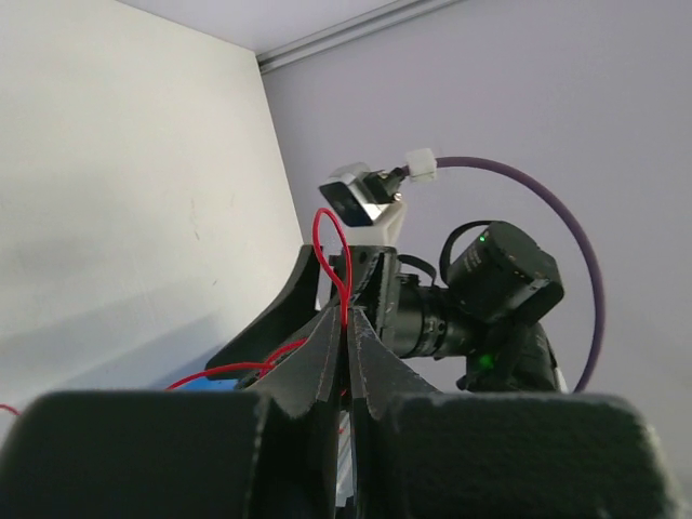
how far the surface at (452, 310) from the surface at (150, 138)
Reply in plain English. roughly 16.1 in
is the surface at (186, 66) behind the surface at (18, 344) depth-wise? yes
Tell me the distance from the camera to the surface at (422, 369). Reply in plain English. Around 34.9 in.
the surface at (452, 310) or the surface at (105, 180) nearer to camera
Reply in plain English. the surface at (452, 310)
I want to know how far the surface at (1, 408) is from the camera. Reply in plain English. Somewhere near 12.7 in.
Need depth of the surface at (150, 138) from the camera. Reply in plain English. The depth is 19.8 in.
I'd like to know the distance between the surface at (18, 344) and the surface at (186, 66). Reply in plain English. I get 16.4 in.
